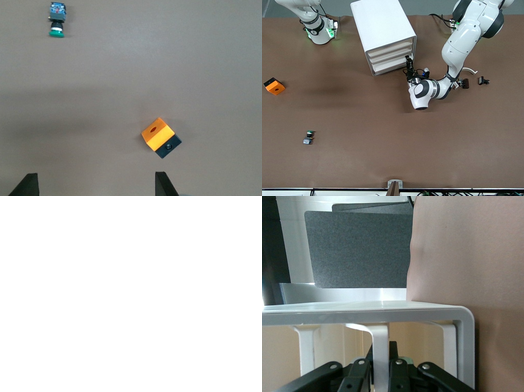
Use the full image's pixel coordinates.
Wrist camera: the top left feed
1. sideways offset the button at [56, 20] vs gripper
Left: 12cm.
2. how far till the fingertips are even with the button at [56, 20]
About 36cm.
